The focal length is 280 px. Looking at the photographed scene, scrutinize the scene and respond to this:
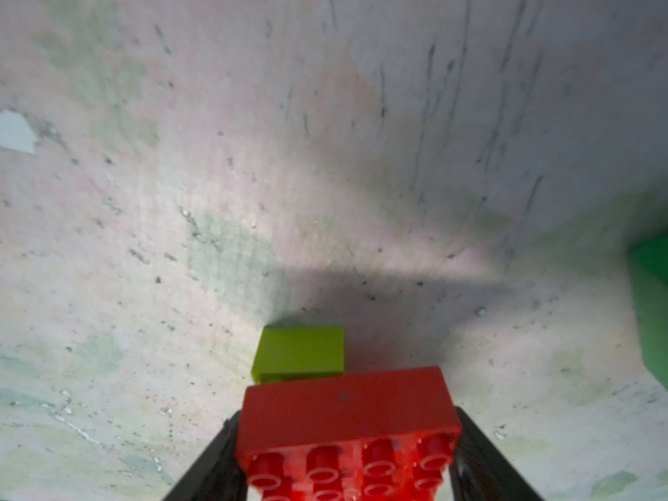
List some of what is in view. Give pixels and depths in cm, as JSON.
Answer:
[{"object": "red brick", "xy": [349, 403], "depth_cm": 7.9}]

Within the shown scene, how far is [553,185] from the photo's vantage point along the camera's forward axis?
7.8 centimetres

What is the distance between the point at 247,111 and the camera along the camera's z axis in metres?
0.072

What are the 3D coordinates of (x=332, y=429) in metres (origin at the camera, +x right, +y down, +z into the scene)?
(0.000, 0.045, 0.074)

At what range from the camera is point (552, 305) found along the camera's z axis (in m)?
0.101

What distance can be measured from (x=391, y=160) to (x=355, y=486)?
9.3cm

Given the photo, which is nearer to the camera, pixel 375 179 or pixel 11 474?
pixel 375 179

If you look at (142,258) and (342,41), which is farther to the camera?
(142,258)

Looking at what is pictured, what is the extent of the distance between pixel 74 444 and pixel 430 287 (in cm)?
22.3

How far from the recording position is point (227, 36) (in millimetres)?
64

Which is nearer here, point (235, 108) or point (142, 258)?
point (235, 108)

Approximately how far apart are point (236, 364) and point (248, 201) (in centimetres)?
7.5

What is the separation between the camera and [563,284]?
9.6 cm

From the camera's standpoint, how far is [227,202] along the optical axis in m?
0.084

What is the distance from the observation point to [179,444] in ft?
0.544

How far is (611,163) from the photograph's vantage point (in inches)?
2.93

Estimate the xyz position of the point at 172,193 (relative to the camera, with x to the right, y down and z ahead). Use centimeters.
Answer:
(-4.7, -1.5, 8.3)
